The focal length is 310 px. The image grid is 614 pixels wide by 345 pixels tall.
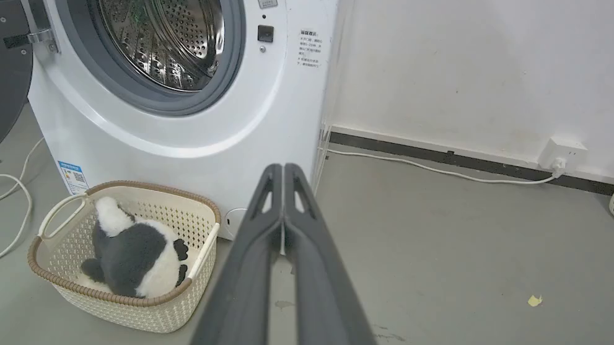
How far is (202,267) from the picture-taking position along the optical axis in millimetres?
517

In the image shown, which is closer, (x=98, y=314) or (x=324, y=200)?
(x=98, y=314)

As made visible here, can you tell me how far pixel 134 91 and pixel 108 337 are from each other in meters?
0.45

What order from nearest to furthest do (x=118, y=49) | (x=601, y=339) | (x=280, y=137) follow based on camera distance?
(x=280, y=137) < (x=118, y=49) < (x=601, y=339)

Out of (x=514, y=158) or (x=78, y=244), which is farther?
(x=514, y=158)

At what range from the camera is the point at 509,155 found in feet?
3.30

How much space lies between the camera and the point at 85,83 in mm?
528

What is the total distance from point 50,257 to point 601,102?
1.36 meters

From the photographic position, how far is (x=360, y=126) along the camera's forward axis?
1042mm

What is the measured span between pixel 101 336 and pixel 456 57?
105.4 cm

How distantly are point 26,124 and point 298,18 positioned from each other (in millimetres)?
1213

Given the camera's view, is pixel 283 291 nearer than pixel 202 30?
Yes

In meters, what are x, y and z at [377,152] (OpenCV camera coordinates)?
(0.240, -0.073, 1.083)

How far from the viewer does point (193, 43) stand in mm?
797

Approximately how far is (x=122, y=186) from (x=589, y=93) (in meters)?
1.21

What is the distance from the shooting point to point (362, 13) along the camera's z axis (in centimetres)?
83.8

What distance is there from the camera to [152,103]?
525 millimetres

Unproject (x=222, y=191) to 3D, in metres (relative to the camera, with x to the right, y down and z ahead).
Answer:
(-0.167, 0.036, 0.587)

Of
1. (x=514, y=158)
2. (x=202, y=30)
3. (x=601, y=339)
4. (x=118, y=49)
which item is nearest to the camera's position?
(x=118, y=49)

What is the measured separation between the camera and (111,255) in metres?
0.53

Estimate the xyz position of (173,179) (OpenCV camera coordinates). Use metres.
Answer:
(-0.272, 0.014, 0.599)

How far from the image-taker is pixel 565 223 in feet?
2.93

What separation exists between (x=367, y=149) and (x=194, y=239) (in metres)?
0.67
